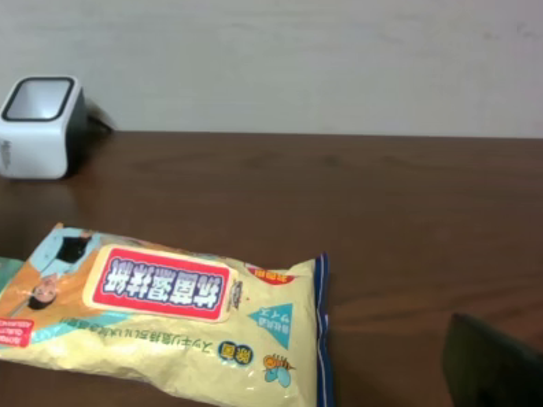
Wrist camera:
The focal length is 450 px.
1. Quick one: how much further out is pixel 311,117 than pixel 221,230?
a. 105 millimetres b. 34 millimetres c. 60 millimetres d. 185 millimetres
d
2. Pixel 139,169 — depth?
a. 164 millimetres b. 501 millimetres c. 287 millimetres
b
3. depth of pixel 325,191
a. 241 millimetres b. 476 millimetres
b
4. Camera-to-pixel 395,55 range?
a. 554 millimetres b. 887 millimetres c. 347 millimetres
a
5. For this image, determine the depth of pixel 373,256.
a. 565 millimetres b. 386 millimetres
b
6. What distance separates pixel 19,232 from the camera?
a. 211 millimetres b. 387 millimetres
b
